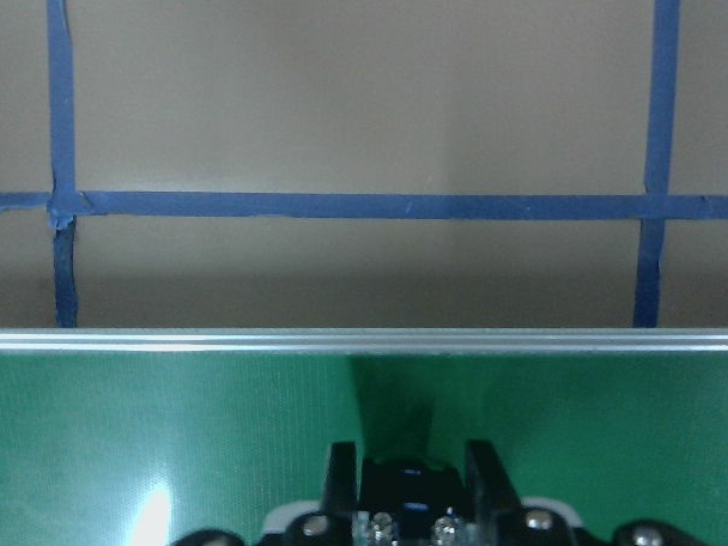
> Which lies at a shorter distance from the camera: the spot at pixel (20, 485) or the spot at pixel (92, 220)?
the spot at pixel (20, 485)
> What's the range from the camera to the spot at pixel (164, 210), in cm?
23.4 centimeters
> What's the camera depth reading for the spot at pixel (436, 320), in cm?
23.6 centimeters
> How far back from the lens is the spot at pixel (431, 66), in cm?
22.4 centimeters
